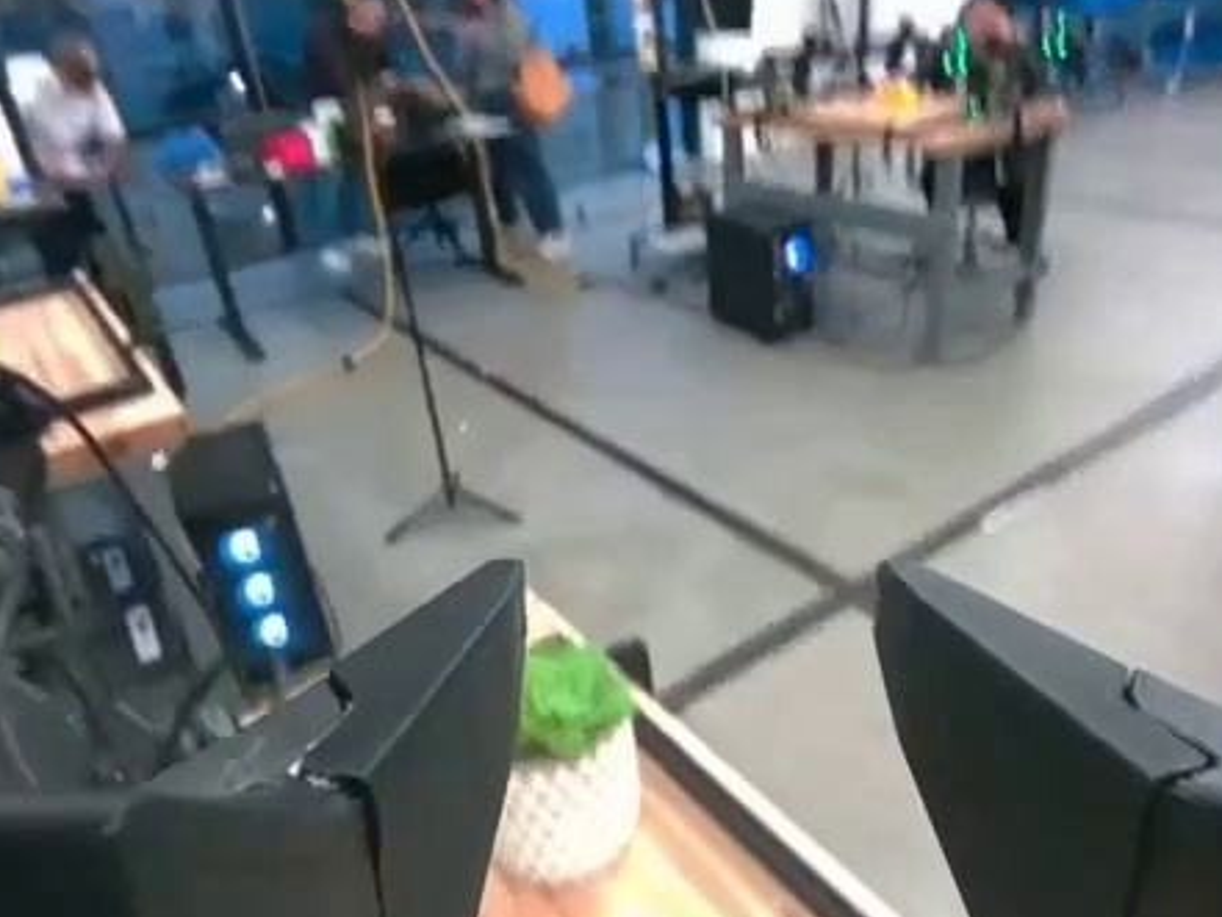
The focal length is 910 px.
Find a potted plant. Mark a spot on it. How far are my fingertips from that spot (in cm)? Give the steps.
Where the fingertips would meet: pixel (724, 606), depth ≈ 10.9 cm
Potted plant: pixel (569, 821), depth ≈ 64.6 cm
Forward = object depth − fingertip depth = 64.6 − 10.9 = 53.7 cm
Right of the fingertips ≈ -5.9 cm
Down from the fingertips ≈ 24.6 cm
Total distance = √(forward² + right² + down²) = √(53.7² + (-5.9)² + 24.6²) = 59.4 cm
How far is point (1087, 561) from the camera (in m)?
2.38
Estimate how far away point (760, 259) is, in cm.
372.8
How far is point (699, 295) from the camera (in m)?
4.55
